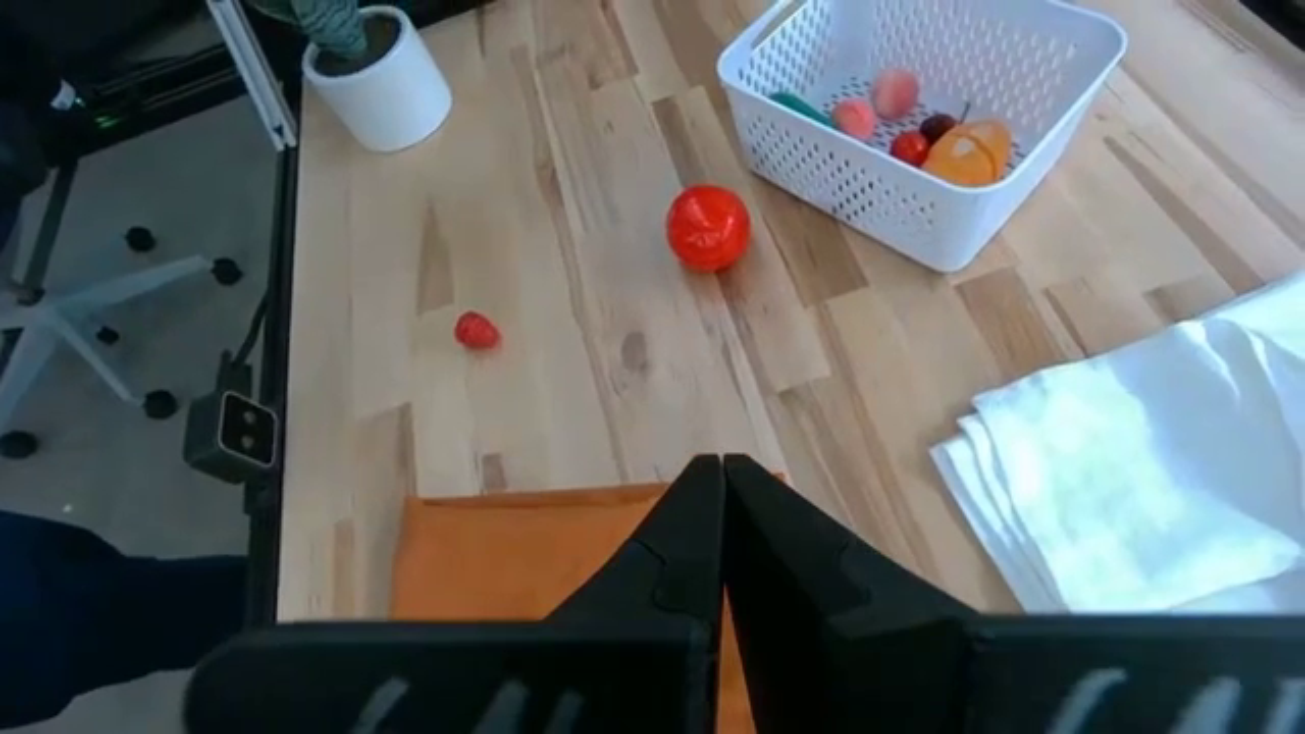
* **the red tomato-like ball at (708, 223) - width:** 5 centimetres
